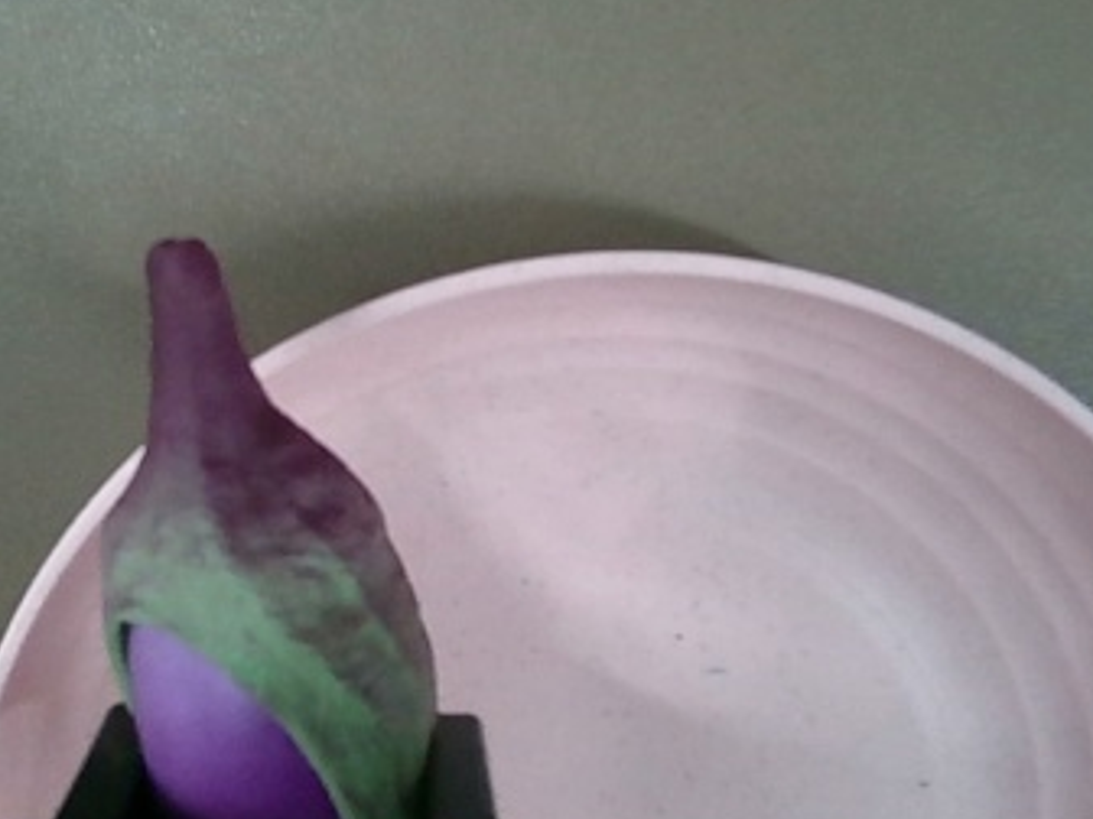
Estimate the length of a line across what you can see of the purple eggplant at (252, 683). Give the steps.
Actual size ≈ 3.2 cm
Endpoints: (130, 703), (429, 656)
Size in pixels = sqrt((429 - 130)^2 + (703 - 656)^2) = 303 px
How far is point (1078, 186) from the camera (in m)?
0.193
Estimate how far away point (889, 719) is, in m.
0.199
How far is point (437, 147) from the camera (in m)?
0.194
